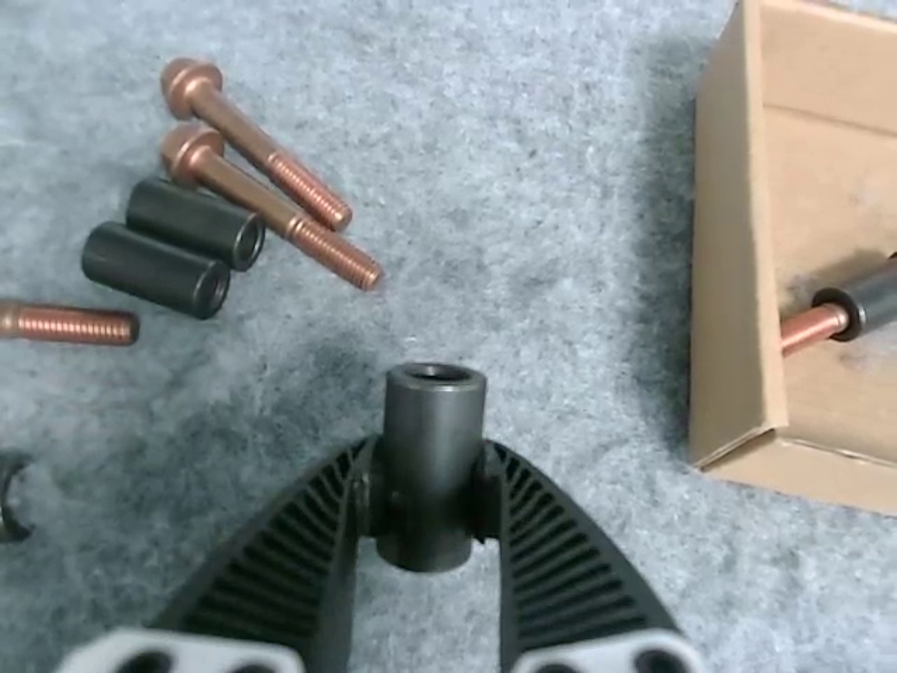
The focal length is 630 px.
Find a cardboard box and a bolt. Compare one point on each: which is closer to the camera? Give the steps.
Cardboard box: at (795, 143), depth ≈ 23.2 cm
Bolt: at (191, 83), depth ≈ 19.3 cm
Depths: 19.3 < 23.2
Answer: bolt
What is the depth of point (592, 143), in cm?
22.0
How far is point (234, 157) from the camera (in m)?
0.20
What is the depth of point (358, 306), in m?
0.18
